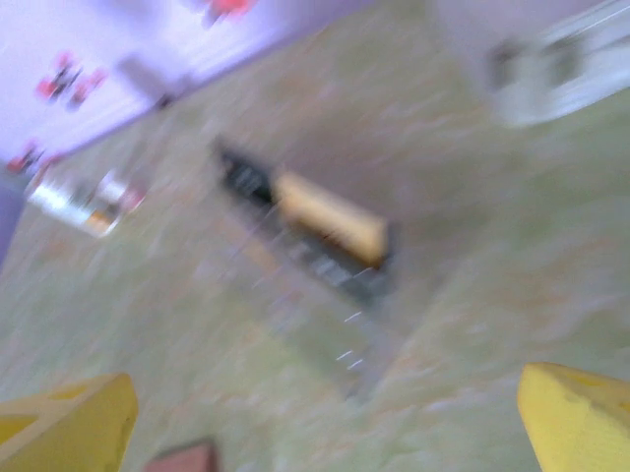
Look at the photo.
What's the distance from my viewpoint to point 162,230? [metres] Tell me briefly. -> Its depth is about 0.487 meters.
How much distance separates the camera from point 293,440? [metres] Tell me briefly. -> That's 0.301 meters.
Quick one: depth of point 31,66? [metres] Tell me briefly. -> Roughly 0.571 meters from the viewpoint.
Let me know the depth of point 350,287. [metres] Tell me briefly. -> Around 0.256 meters.
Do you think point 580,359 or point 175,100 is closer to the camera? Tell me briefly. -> point 580,359
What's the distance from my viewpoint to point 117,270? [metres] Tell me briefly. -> Close to 0.498 meters.
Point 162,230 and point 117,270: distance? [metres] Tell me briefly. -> ~0.084 meters
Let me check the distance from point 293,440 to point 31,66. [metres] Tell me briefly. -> That's roughly 0.646 meters.
